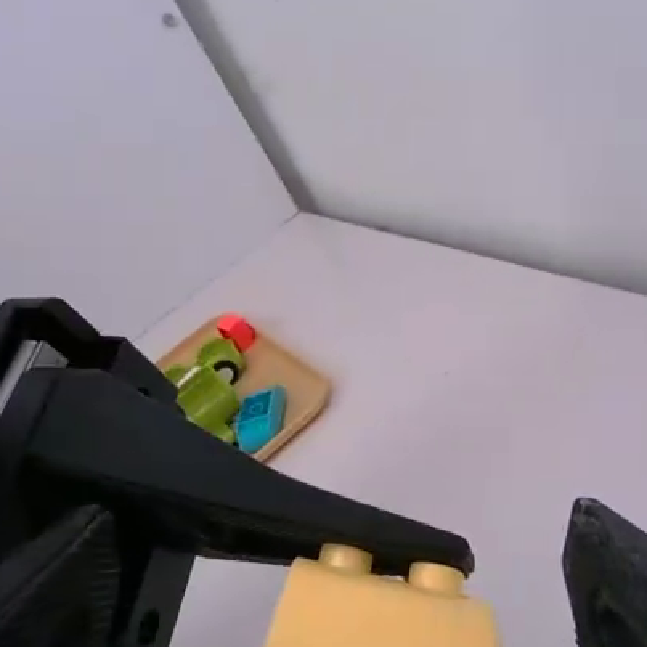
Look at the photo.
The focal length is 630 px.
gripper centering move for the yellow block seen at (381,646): Right: 6 mm; down: 7 mm.
